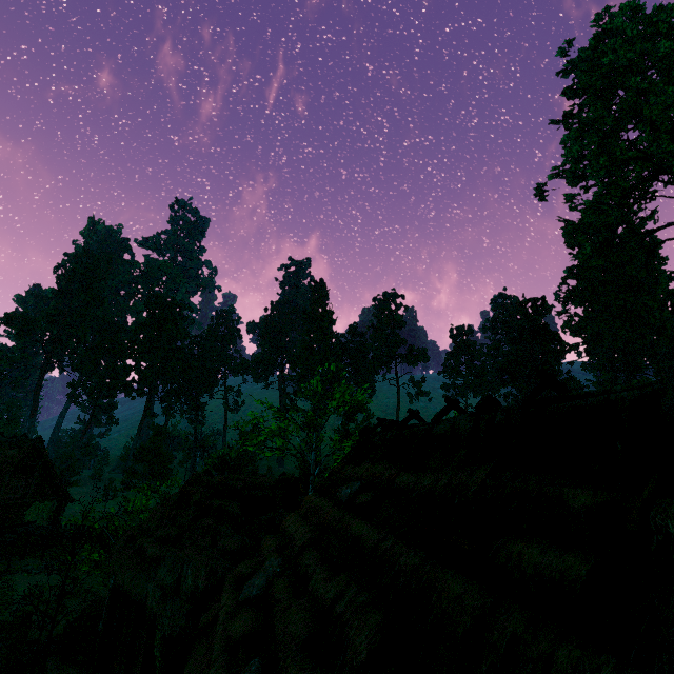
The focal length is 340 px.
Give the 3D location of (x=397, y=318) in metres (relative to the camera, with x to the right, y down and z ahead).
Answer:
(10.10, -3.07, 56.19)

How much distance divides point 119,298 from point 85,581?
2564 inches

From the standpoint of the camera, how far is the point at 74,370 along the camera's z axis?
47.9m

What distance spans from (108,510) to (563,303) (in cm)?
6264

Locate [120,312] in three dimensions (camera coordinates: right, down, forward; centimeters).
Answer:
(-4343, -497, 6762)

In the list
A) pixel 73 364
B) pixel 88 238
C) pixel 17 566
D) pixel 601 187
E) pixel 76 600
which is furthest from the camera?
pixel 88 238

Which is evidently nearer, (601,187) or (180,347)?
(601,187)

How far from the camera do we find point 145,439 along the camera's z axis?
63500mm

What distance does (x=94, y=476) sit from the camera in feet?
157

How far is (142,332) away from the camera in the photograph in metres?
51.9

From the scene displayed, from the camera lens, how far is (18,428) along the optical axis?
56.7 meters

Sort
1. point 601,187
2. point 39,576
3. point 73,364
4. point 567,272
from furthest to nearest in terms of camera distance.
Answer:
point 73,364 → point 567,272 → point 601,187 → point 39,576

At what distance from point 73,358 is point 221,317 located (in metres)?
23.1

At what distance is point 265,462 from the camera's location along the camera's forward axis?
204 ft

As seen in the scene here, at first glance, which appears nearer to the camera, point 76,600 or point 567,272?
point 76,600

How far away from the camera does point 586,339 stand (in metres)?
47.2

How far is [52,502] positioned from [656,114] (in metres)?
57.4

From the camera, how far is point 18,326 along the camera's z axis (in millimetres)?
47375

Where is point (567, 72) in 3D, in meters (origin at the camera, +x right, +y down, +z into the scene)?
(27.87, -32.08, 40.81)

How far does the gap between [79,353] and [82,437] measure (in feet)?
40.9

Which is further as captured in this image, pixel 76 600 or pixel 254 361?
pixel 254 361

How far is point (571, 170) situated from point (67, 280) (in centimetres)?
7055

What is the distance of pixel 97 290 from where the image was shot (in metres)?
56.8
